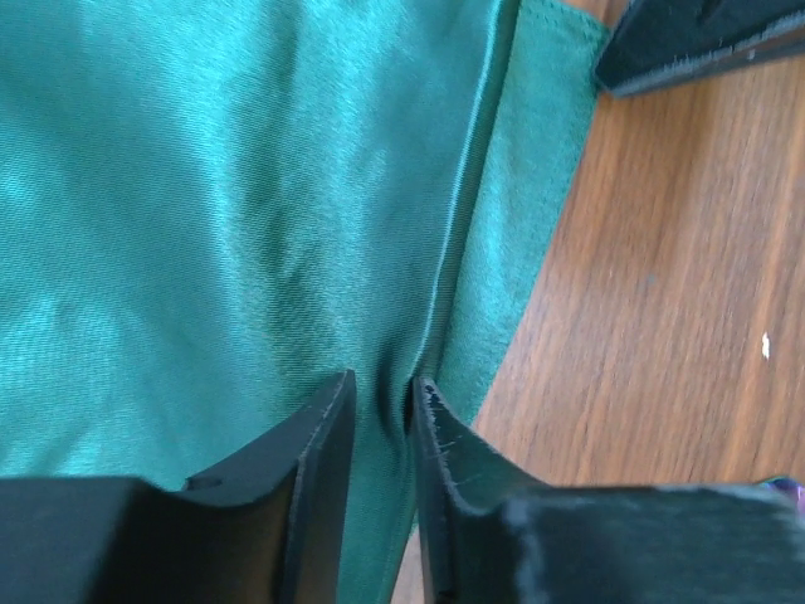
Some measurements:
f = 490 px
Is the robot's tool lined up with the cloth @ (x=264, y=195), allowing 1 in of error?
nope

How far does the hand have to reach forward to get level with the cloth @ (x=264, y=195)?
1.6 in from the fingertips.

